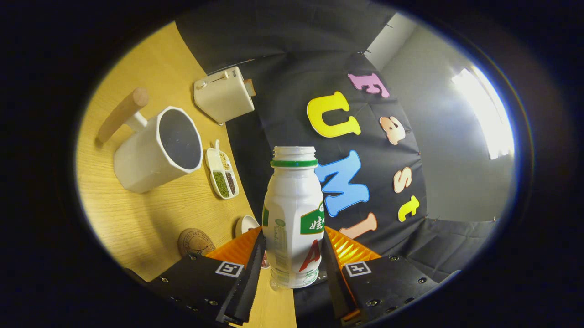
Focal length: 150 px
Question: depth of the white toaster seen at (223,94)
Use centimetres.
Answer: Approx. 34.0 centimetres

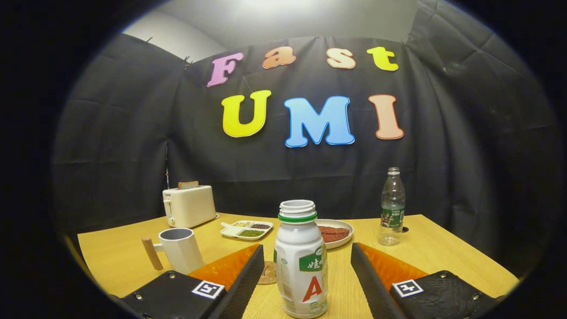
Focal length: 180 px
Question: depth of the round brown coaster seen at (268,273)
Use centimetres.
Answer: Approx. 26.9 centimetres

